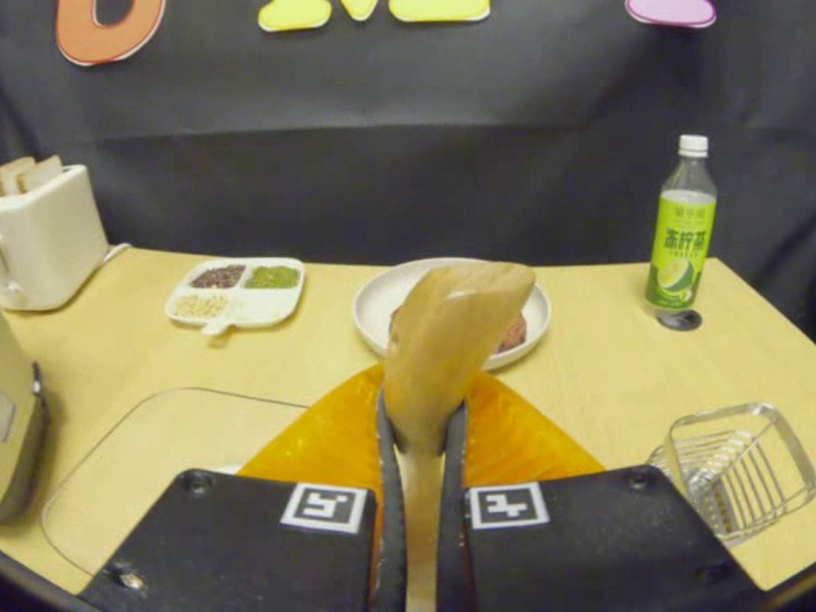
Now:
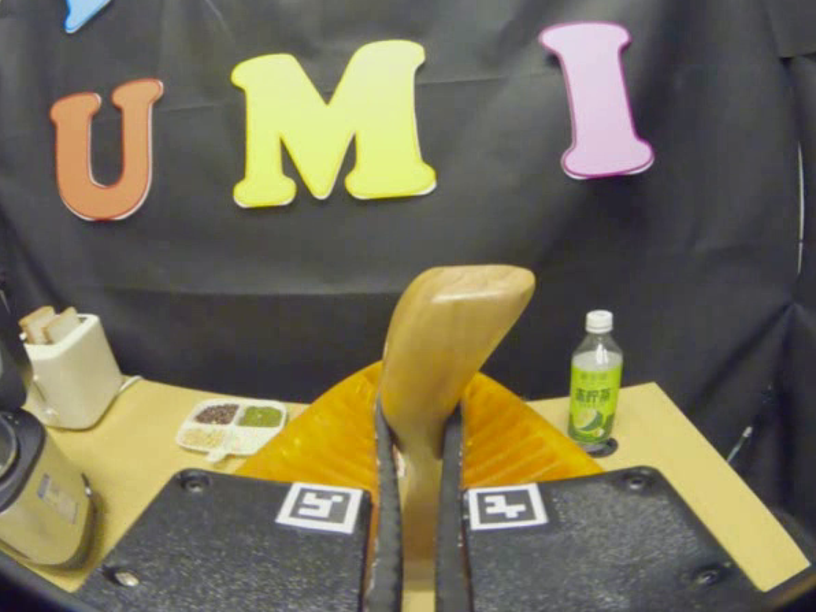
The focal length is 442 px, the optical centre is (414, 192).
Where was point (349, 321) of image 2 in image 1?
[382, 159]
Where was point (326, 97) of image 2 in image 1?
out of view
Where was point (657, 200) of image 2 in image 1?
[713, 69]
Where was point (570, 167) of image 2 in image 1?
[634, 9]
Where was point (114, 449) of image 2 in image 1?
[85, 332]
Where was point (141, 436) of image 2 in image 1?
[122, 312]
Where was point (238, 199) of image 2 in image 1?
[264, 22]
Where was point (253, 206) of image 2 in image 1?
[281, 29]
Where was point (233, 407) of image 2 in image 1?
[238, 268]
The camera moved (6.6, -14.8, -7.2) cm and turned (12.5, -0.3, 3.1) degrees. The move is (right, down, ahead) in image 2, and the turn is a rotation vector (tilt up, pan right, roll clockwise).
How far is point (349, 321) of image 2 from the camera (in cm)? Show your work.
Same point in image 1: (382, 159)
Lens distortion: too large to triangulate
Estimated depth ≈ 72.0 cm
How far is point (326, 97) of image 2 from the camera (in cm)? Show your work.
Same point in image 1: out of view, so can't triangulate
Estimated depth ≈ 73.4 cm
